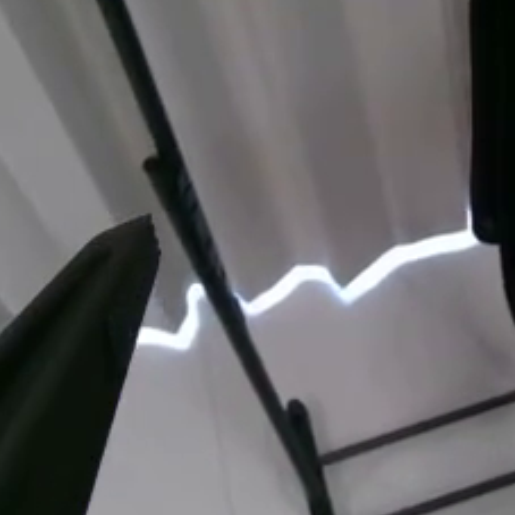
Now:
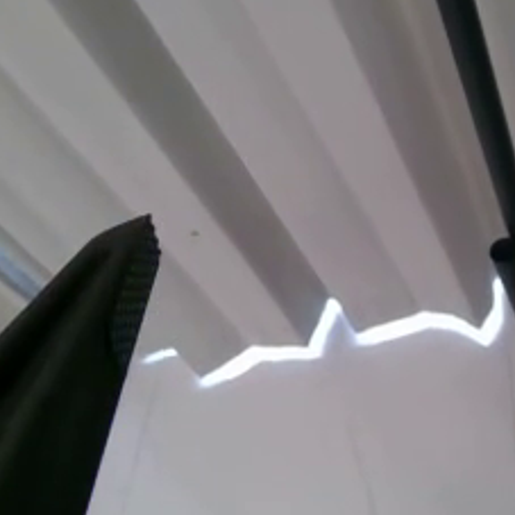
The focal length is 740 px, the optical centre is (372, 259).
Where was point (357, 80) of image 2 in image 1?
[27, 85]
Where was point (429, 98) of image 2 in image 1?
[103, 108]
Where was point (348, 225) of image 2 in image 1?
[31, 239]
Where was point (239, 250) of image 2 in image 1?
out of view
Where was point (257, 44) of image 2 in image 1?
out of view
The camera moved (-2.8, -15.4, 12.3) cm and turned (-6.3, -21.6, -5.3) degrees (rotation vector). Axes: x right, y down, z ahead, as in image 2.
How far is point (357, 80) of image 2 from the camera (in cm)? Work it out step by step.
Match in image 1: (27, 85)
Lens distortion: small
Without the rotation = (27, 85) rotated by (6.3, 21.6, 5.3) degrees = (342, -1)
Disparity in y = -1 − 80 = -81 px
Pixels from centre = -1 − 259 = -260 px
Depth = (focal length × move down − pixels from centre × move ahead) ÷ disparity = (740 × (-15.4) − (-260) × 12.3) ÷ (-81) = (-11396 − (-3198)) ÷ (-81) = -8198 ÷ (-81) = 101.2 cm
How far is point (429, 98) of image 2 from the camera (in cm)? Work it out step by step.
Match in image 1: (103, 108)
Lens distortion: small
Without the rotation = (103, 108) rotated by (6.3, 21.6, 5.3) degrees = (408, 21)
Disparity in y = 21 − 98 = -77 px
Pixels from centre = 21 − 259 = -238 px
Depth = (focal length × move down − pixels from centre × move ahead) ÷ disparity = (740 × (-15.4) − (-238) × 12.3) ÷ (-77) = (-11396 − (-2927.4)) ÷ (-77) = -8468.6 ÷ (-77) = 110.0 cm
